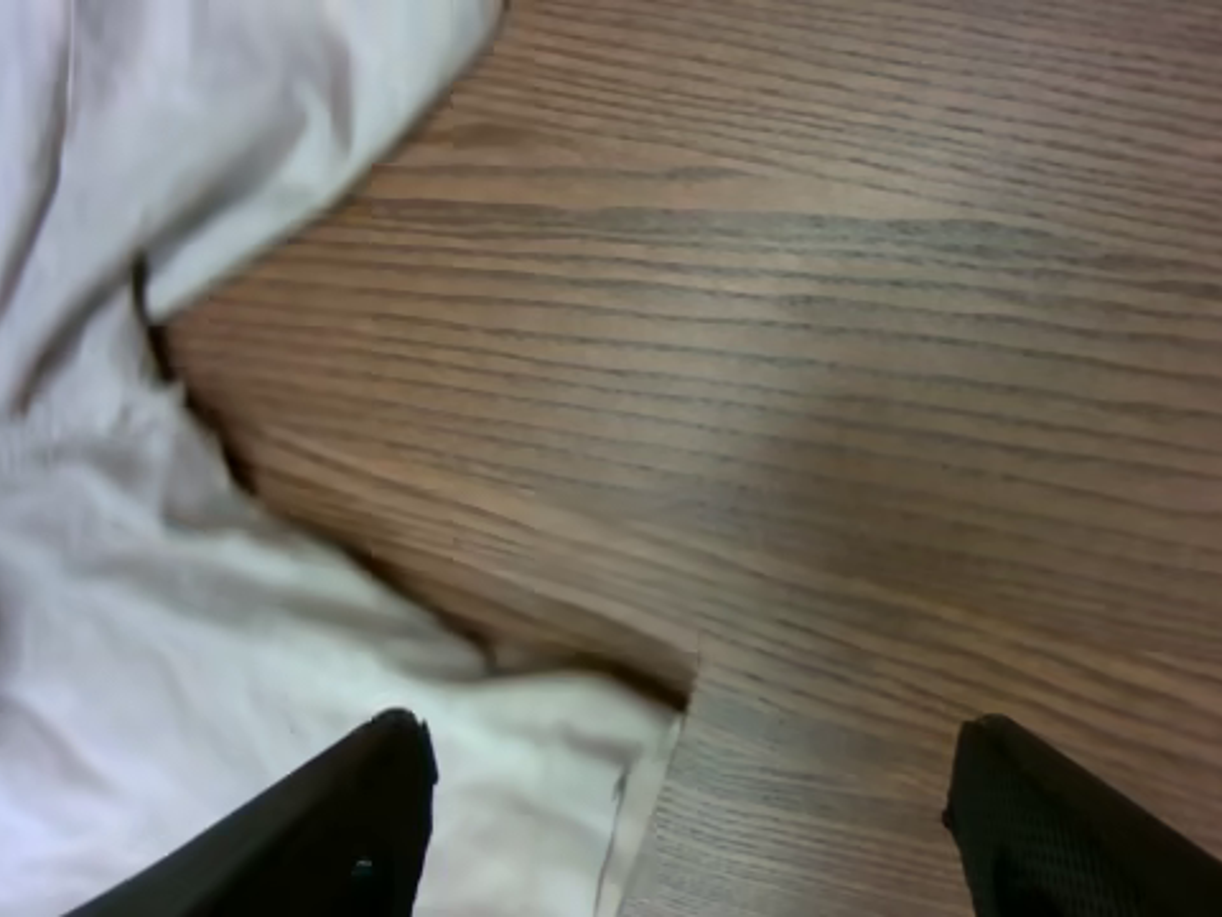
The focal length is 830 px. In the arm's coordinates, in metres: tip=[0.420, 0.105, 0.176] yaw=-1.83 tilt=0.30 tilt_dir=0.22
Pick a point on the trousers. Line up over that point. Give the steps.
Trousers: pixel (571, 739)
Where the gripper would land: (772, 474)
Gap right in the picture: about -0.070 m
Gap up in the picture: about -0.101 m
Picture right, in the arm's axes = (cos(yaw), sin(yaw)) = (cos(-1.83), sin(-1.83)) = (-0.256, -0.967)
Picture up, in the arm's axes = (-sin(yaw), cos(yaw)) = (0.967, -0.256)
Move = gap right * picture right + gap up * picture up = -0.070 * (-0.256, -0.967) + (-0.101) * (0.967, -0.256) = (-0.080, 0.094) m
New position = tip + move = (0.420, 0.105) + (-0.080, 0.094) = (0.340, 0.199) m
Length of the move = sqrt((-0.080)^2 + 0.094^2) = 0.123 m
Lined up before the move (within 0.02 m)? 0.123 >= 0.02, so no
